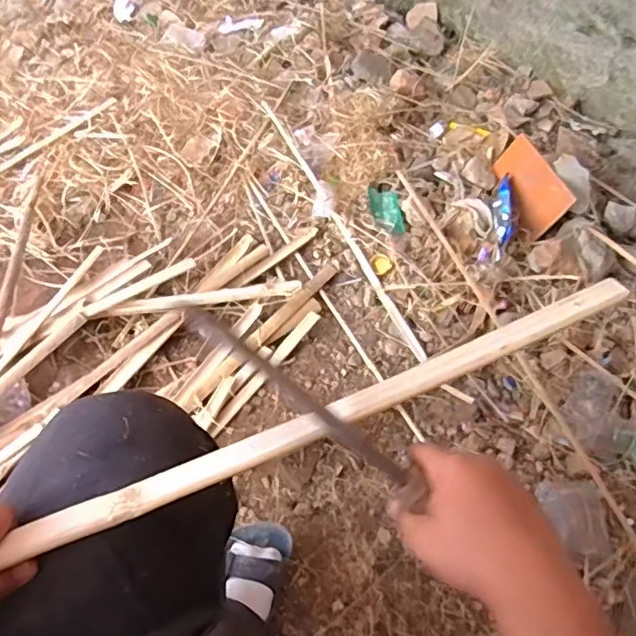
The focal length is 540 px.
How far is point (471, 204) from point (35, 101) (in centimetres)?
101.9

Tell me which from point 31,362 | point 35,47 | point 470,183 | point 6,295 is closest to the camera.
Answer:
point 31,362

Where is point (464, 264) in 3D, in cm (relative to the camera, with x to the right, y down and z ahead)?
(27.7, -10.2, 101.6)

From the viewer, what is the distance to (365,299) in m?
1.00

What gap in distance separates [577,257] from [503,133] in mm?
377

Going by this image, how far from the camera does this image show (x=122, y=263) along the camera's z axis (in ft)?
3.34

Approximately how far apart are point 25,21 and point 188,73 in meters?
0.60

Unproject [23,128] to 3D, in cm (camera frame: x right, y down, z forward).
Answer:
(-65.4, -42.1, 119.3)

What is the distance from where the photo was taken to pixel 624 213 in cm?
104.4

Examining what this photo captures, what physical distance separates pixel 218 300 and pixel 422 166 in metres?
0.50

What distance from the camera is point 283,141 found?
3.795ft

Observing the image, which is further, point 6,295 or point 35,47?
point 35,47

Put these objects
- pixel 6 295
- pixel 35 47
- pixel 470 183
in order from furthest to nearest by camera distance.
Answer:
pixel 35 47 > pixel 470 183 > pixel 6 295

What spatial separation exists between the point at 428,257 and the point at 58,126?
2.809 feet

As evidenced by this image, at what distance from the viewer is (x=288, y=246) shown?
1.06 m

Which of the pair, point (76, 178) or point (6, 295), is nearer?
point (6, 295)

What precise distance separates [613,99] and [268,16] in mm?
910

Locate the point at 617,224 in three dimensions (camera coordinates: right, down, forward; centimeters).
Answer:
(58.2, -18.2, 104.7)

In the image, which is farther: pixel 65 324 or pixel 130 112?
pixel 130 112

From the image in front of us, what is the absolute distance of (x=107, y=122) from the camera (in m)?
1.17

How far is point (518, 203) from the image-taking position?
1.03m

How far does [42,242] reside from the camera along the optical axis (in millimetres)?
1060

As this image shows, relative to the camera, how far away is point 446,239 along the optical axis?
1027 mm
